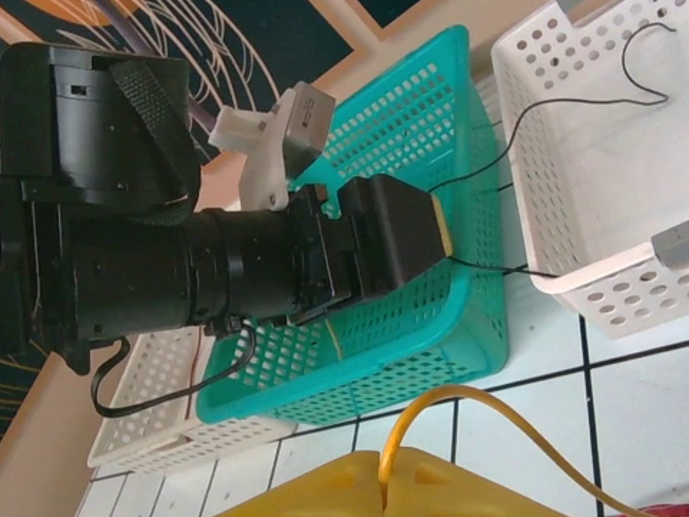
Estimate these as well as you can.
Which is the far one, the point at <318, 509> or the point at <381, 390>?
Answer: The more distant is the point at <381, 390>.
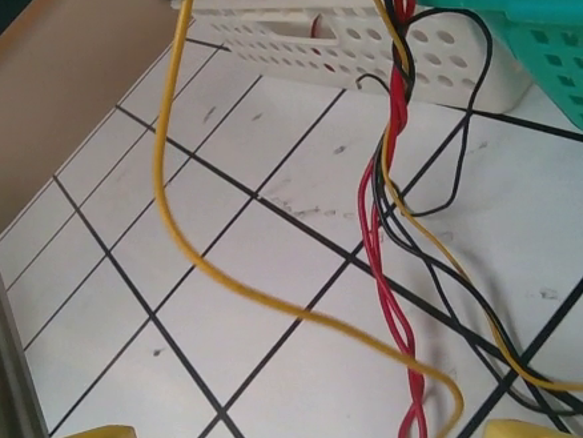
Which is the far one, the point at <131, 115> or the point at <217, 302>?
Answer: The more distant is the point at <131, 115>.
